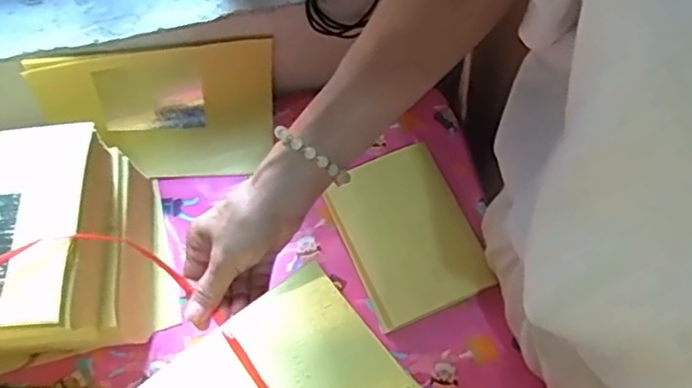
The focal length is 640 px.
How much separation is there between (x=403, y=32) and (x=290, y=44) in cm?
23.2

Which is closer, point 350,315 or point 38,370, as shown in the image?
point 350,315

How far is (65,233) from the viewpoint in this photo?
1.543 feet

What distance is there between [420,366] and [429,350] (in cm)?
1.8

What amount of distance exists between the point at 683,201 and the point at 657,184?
0.045 feet

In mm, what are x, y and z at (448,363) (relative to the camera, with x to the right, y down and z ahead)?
(92, 153, 572)

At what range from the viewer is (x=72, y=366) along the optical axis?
580 millimetres

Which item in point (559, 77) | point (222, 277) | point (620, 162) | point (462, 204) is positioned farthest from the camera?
point (462, 204)

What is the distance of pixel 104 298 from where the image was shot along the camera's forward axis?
0.51 meters

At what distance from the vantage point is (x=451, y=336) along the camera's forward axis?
584 mm

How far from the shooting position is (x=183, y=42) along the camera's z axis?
0.59 metres

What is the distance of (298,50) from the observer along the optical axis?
2.076 ft

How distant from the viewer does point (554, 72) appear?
427 mm

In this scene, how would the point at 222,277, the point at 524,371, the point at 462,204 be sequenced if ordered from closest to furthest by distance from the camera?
the point at 222,277 → the point at 524,371 → the point at 462,204

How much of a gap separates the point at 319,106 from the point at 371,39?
5.6cm

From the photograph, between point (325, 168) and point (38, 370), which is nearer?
point (325, 168)

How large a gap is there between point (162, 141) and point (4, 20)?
17.9cm

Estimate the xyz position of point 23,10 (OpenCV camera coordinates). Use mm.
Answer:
(-294, -168, 580)

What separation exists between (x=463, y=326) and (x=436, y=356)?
0.04 meters

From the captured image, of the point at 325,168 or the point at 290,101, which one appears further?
the point at 290,101

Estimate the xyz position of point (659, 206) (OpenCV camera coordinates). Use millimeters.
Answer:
(122, 5, 247)

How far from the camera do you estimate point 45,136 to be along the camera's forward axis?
50.9cm

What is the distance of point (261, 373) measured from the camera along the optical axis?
438 mm
